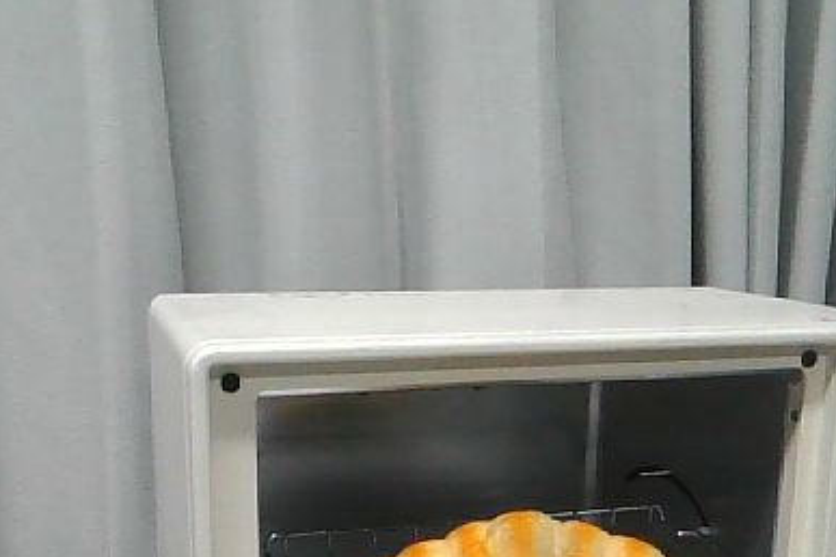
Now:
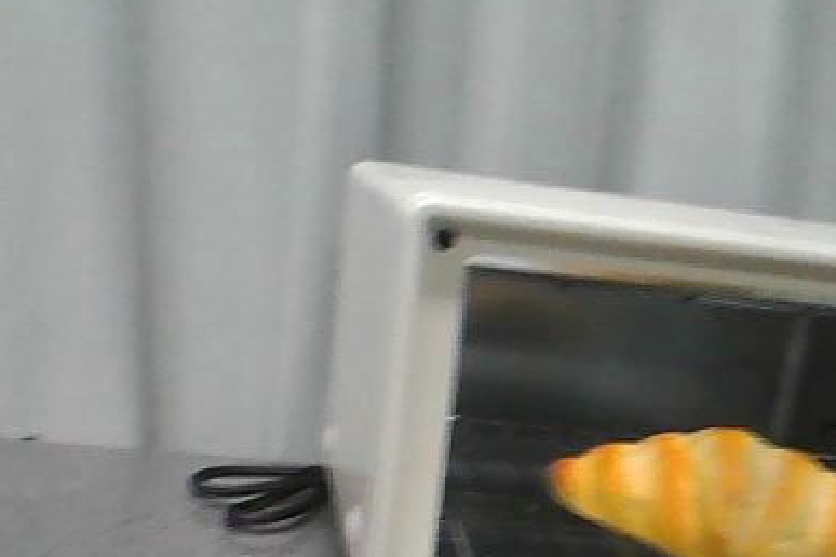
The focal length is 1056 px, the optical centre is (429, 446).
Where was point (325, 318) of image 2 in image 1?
[140, 449]
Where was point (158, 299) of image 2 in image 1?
out of view
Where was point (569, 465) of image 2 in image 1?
out of view
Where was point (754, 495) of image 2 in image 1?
out of view
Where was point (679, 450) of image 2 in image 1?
[478, 540]
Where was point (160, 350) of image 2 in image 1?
out of view
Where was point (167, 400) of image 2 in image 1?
out of view
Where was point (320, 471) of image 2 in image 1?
out of view
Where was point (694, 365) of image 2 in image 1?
[502, 435]
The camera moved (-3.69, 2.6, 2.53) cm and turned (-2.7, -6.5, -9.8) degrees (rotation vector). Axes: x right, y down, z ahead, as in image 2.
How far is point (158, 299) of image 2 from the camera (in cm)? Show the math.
In image 1: out of view, so can't triangulate
Depth by eye ≈ 69.3 cm
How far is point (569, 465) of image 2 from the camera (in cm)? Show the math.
In image 1: out of view, so can't triangulate
Depth by eye ≈ 45.3 cm
